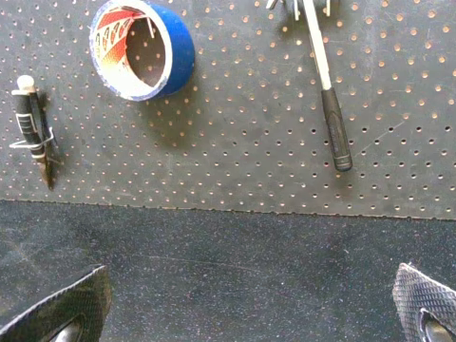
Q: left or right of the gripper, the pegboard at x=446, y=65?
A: Right.
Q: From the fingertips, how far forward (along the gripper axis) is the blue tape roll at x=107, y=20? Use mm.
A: Roughly 254 mm.
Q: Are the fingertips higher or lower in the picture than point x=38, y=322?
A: Higher.
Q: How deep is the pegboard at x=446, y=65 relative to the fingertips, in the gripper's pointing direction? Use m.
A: Roughly 0.222 m.
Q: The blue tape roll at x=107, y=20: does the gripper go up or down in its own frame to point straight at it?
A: Up.
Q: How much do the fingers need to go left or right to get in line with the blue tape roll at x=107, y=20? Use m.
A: 0.144 m to the left.
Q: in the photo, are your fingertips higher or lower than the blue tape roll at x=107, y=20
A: Lower.
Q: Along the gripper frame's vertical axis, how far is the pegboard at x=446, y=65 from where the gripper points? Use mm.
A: 28 mm up.
